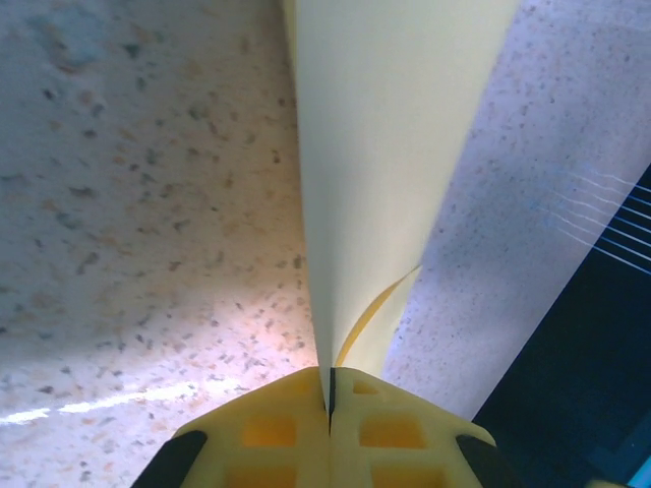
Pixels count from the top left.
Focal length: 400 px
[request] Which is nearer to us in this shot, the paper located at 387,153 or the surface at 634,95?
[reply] paper located at 387,153
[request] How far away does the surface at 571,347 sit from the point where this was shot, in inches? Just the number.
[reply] 24.0
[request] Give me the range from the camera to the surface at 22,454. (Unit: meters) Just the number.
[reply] 0.082
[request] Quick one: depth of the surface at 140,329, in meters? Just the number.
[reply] 0.087
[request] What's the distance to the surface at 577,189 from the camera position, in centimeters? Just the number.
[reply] 30.9
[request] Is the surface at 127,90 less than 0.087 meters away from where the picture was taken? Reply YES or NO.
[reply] YES.
